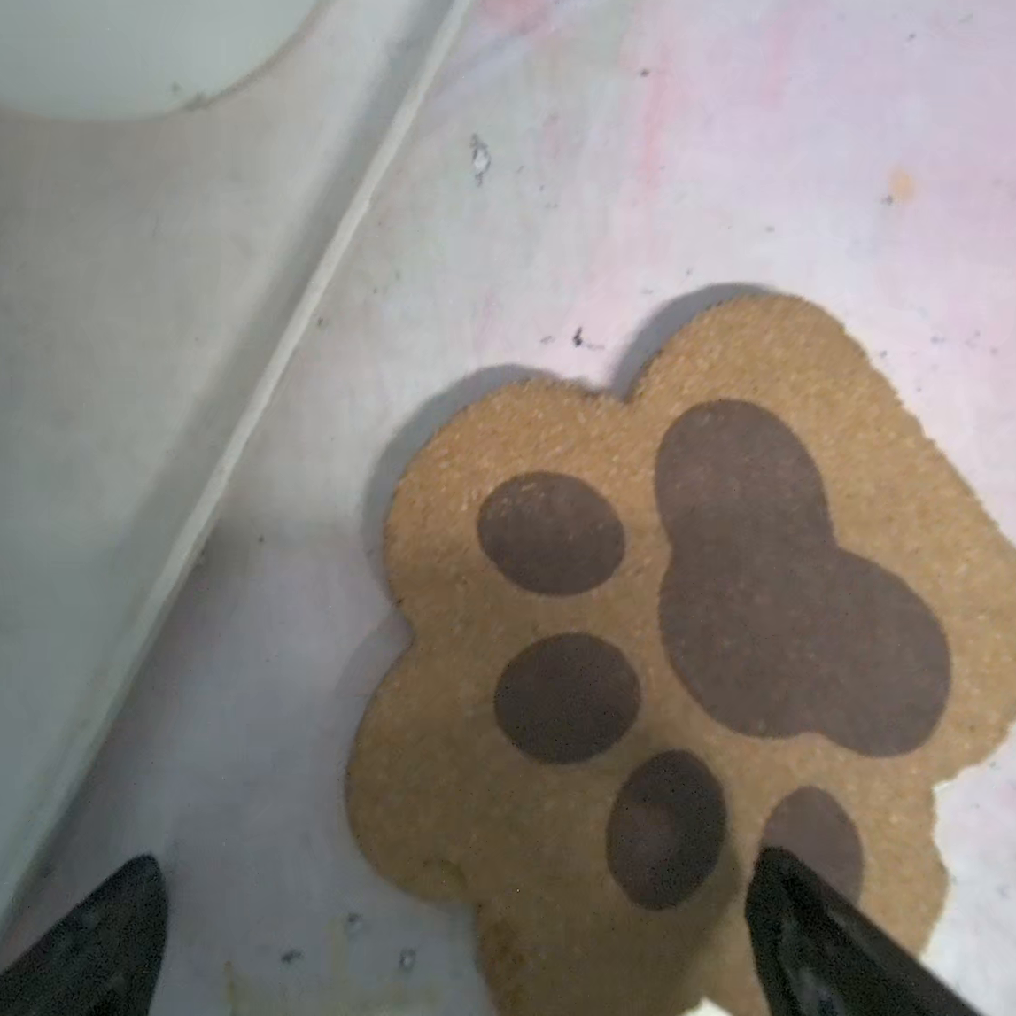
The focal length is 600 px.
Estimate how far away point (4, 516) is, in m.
0.095
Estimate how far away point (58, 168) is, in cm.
9.8
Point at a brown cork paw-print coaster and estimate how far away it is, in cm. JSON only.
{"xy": [716, 589], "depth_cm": 10.6}
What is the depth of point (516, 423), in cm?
10.4
